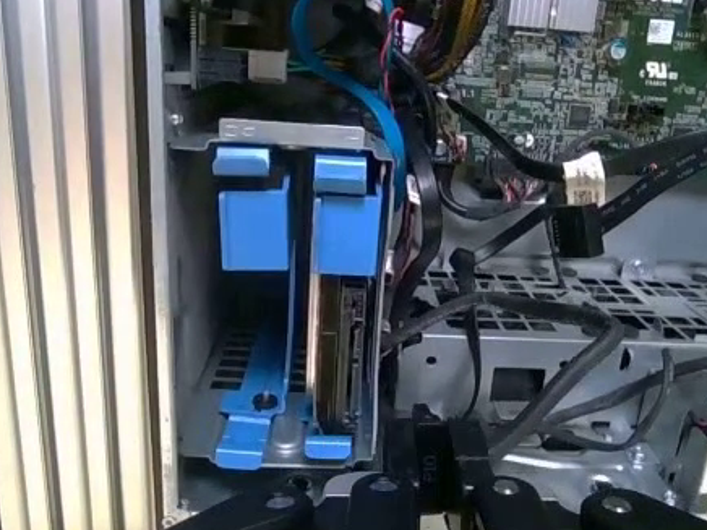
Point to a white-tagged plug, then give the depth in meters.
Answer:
(581, 182), 0.212 meters

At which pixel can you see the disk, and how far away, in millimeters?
[339,337], 223 millimeters

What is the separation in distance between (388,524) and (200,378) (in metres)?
0.183

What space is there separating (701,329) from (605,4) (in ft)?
0.545

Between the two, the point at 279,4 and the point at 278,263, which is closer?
the point at 278,263

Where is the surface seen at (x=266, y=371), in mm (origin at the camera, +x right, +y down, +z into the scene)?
(-38, 47, 284)

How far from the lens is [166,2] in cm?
17.7

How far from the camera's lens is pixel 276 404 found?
26.0cm

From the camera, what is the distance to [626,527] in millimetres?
103

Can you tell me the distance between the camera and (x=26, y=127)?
34.4cm

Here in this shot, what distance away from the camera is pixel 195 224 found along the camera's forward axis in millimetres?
237

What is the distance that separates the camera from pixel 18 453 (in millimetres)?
410

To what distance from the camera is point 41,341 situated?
386 mm

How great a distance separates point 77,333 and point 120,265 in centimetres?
5.3

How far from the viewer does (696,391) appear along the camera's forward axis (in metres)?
0.247

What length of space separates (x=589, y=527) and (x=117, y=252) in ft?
1.038

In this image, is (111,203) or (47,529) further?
(47,529)

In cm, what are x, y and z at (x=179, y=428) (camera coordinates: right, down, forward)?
(-6.1, 5.7, 22.8)

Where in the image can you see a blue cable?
(299, 25)

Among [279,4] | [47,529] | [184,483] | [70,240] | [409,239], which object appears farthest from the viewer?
[47,529]
